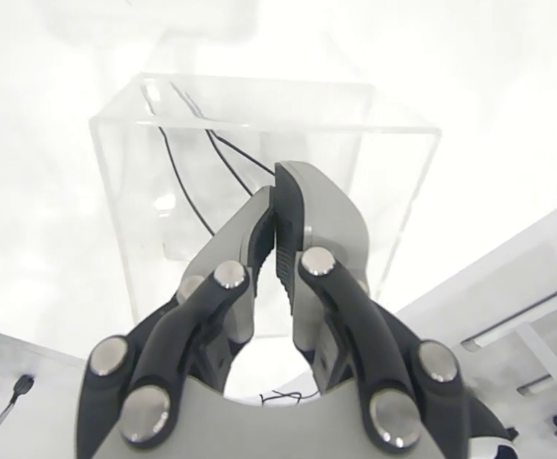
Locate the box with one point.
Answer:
[258, 125]

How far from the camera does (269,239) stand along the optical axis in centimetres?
11.2

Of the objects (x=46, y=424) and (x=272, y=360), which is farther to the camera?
(x=46, y=424)

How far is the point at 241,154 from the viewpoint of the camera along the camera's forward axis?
0.431 feet

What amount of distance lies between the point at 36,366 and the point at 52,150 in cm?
157.4

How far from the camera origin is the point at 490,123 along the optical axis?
0.137 metres

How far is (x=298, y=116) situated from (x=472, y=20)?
71 millimetres

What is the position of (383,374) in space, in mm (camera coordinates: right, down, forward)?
(21, 28, 70)

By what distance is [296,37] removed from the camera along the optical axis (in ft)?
0.345

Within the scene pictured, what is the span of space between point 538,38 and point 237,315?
0.147m

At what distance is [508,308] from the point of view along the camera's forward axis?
144.7 cm

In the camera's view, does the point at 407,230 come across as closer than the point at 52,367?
Yes

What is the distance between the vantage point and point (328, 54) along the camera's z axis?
0.361 ft

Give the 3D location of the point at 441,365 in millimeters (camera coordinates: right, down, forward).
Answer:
(34, 27, 74)

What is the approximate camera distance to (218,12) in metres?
0.097

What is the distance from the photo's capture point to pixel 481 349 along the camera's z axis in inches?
64.10

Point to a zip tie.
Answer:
(248,156)

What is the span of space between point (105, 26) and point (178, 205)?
74mm

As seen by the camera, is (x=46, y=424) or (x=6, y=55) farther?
(x=46, y=424)
